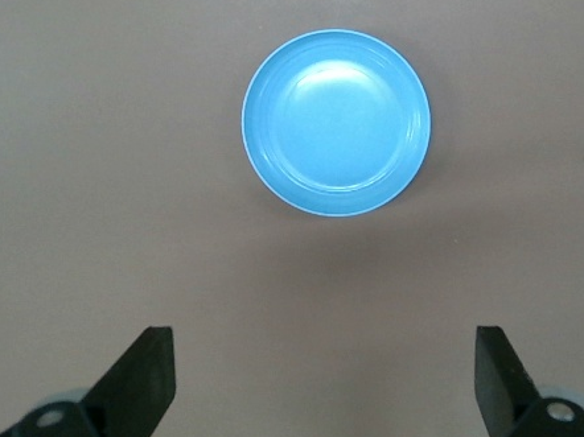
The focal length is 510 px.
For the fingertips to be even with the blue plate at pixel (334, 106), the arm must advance 39.3 cm.
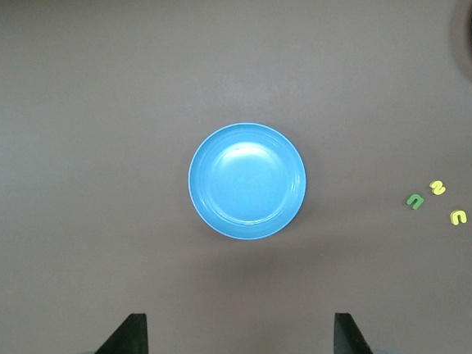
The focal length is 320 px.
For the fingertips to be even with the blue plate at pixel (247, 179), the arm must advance 39.2 cm.
